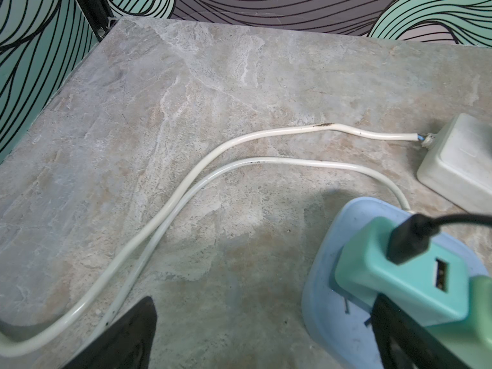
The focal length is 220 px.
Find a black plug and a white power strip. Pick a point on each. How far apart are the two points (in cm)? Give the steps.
Black plug: at (406, 233), depth: about 7.6 cm
White power strip: at (459, 170), depth: about 16.9 cm
Difference in the image plane: about 10.7 cm
Depth difference = 16.9 - 7.6 = 9.3 cm
Straight-line distance = sqrt(difference in the image plane^2 + depth difference^2) = sqrt(10.7^2 + 9.3^2) = 14.2 cm
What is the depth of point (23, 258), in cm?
15.5
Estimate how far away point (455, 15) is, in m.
0.340
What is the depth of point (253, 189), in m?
0.184
